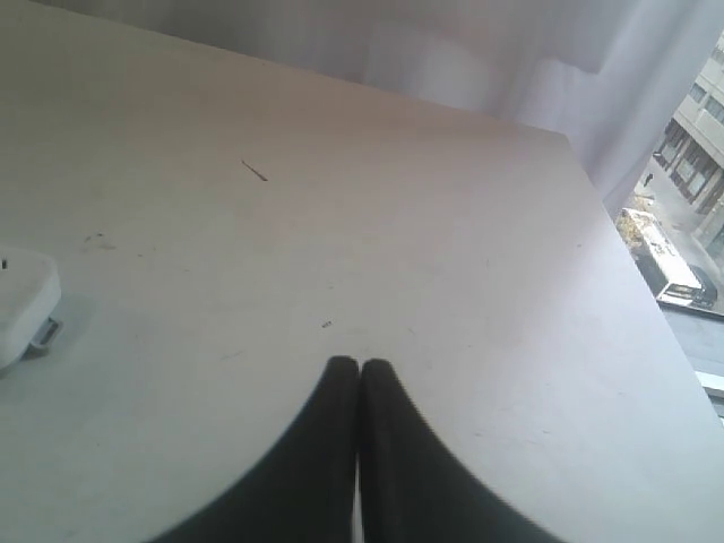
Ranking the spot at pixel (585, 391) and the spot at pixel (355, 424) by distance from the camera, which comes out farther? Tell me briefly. That would be the spot at pixel (585, 391).
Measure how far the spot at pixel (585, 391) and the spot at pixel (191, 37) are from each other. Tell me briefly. Close to 58 cm.
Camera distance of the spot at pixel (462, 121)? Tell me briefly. The camera is 64 cm from the spot at pixel (462, 121).
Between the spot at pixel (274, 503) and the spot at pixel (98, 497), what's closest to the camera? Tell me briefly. The spot at pixel (274, 503) is in front.
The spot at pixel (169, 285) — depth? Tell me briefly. Depth: 33 cm.
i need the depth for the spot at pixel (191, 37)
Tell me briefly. Maybe 67 cm.
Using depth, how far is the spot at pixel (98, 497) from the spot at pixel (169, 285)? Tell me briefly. It comes to 13 cm.
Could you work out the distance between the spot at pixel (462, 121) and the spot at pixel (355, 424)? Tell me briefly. It's about 59 cm.
